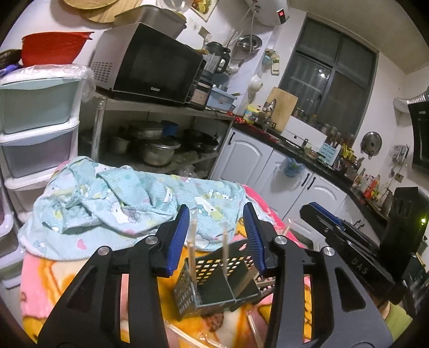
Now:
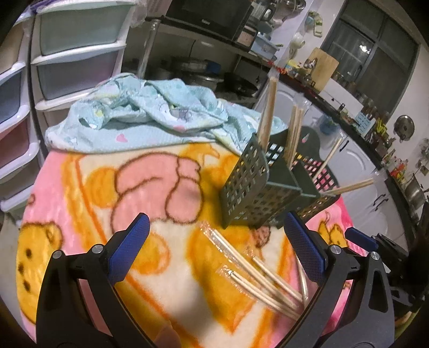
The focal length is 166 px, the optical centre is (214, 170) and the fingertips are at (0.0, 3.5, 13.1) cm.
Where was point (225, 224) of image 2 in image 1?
[180, 318]
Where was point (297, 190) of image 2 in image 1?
[231, 301]
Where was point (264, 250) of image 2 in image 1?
[219, 333]
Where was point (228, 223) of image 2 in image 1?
[182, 317]
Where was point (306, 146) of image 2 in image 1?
[244, 250]
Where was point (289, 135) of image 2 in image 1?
[223, 251]
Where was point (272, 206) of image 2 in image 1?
[213, 308]
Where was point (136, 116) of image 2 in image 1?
[90, 223]
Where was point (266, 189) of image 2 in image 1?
[199, 308]
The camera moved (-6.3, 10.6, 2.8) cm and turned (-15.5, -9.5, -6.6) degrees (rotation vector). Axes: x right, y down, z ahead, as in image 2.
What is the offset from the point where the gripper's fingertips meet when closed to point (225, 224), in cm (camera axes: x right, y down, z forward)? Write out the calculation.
Same point in image 1: (180, 318)
Lens distortion: too large to triangulate
Estimated depth ≈ 22.7 cm
Right of the camera ≈ 1.6 cm
Down from the camera ≈ 7.7 cm
Offset = (right, down, depth) − fingertips = (1.6, 7.7, 22.7) − (0.0, 3.5, 13.1) = (1.6, 4.2, 9.6) cm
If I closed now, would that point be between the fingertips? no
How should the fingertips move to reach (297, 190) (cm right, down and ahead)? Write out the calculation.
Same point in image 1: (231, 301)
Lens distortion: too large to triangulate
Estimated depth ≈ 18.5 cm
Right of the camera ≈ 10.2 cm
Down from the camera ≈ 2.5 cm
Offset = (right, down, depth) − fingertips = (10.2, 2.5, 18.5) − (0.0, 3.5, 13.1) = (10.2, -1.0, 5.4) cm
If I closed now, would that point be between the fingertips? no
